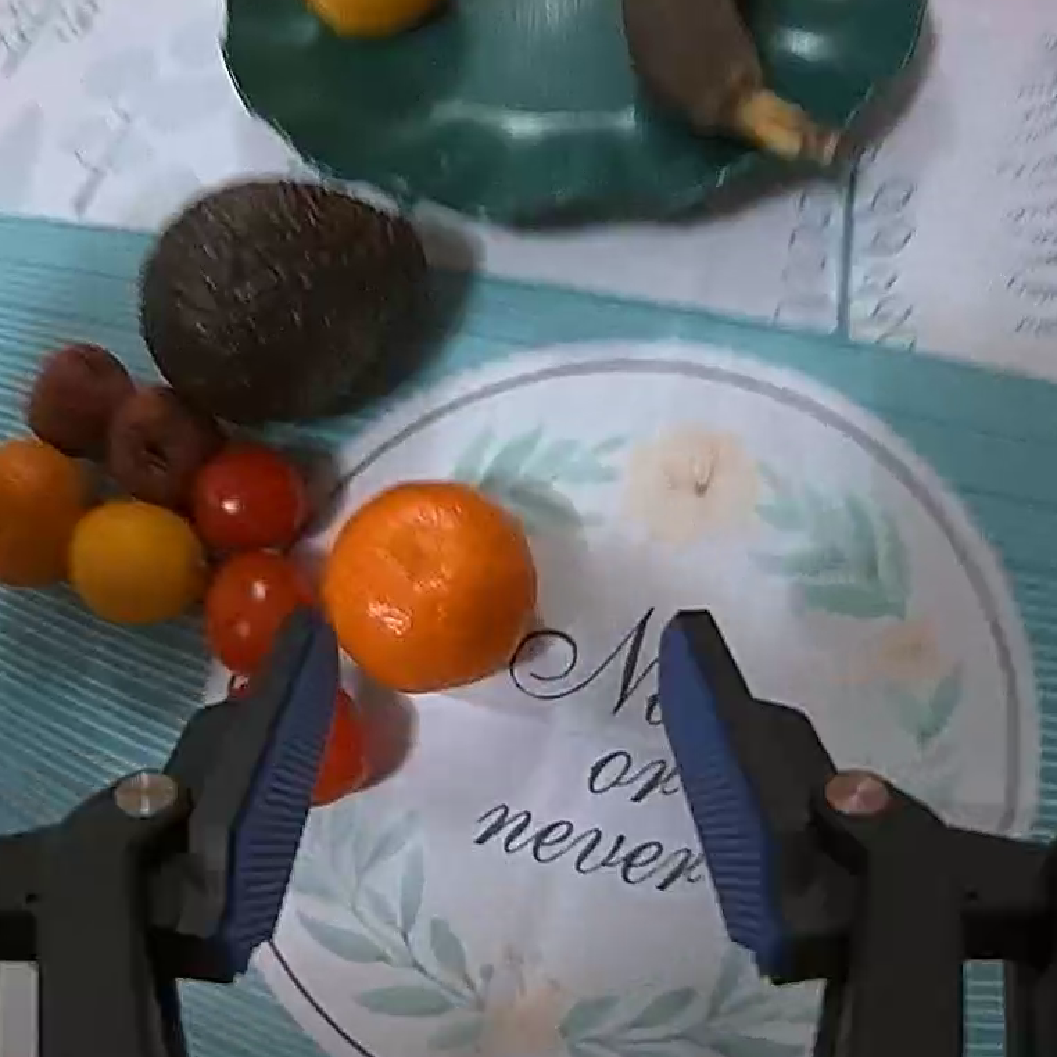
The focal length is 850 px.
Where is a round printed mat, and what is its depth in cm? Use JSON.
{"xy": [830, 669], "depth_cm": 17.8}
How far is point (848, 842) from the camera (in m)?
0.069
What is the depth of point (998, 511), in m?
0.184
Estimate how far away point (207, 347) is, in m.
0.185
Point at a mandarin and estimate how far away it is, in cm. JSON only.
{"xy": [433, 587], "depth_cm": 16.6}
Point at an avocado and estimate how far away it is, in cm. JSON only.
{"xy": [287, 303], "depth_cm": 18.4}
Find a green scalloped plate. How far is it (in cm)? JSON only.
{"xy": [565, 108], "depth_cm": 24.6}
